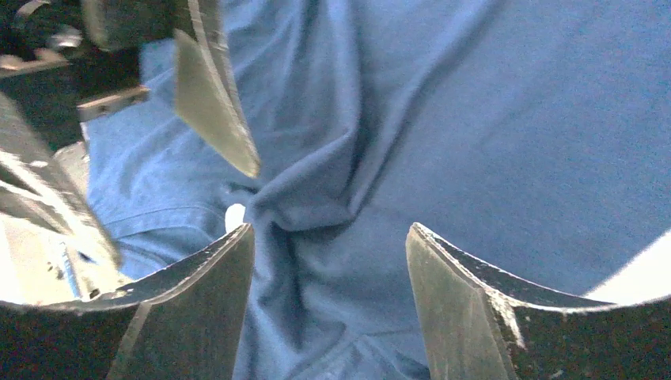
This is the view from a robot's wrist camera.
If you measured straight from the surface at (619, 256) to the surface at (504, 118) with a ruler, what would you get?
3.7 inches
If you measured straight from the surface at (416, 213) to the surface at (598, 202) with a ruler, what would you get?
3.7 inches
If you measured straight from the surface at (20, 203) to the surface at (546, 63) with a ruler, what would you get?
11.2 inches
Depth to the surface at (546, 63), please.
8.1 inches
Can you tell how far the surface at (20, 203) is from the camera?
5.8 inches
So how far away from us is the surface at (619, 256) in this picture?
6.6 inches
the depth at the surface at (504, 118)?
8.1 inches
